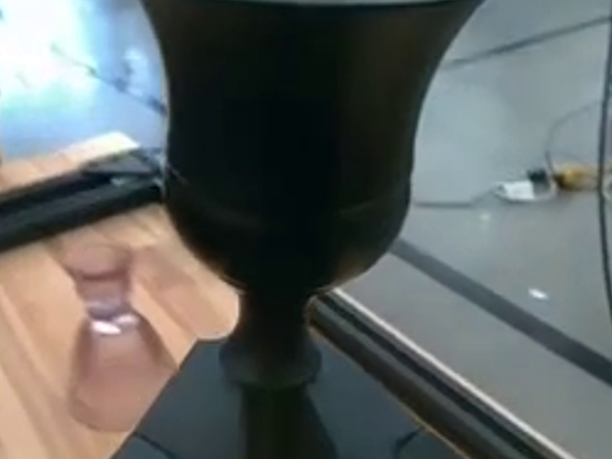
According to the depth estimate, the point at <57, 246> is 61.9 centimetres from the camera.
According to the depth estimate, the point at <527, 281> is 210.7 centimetres from the camera.
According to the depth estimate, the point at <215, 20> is 7.4 centimetres from the camera.
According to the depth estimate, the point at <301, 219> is 8.4 centimetres from the camera.
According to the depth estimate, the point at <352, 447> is 7.3 centimetres from the camera.
